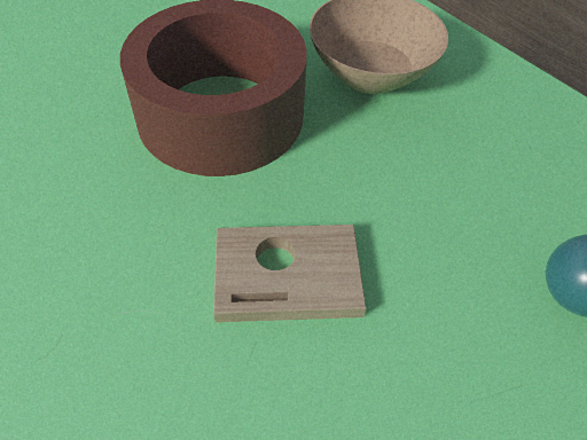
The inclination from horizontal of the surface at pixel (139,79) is 0°.
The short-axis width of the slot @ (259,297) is 5 mm.
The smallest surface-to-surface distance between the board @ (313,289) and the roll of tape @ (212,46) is 44 mm.
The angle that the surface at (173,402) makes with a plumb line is 90°.
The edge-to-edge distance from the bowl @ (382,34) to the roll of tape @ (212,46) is 12 mm.
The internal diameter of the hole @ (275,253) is 20 mm.
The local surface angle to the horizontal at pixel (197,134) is 90°.
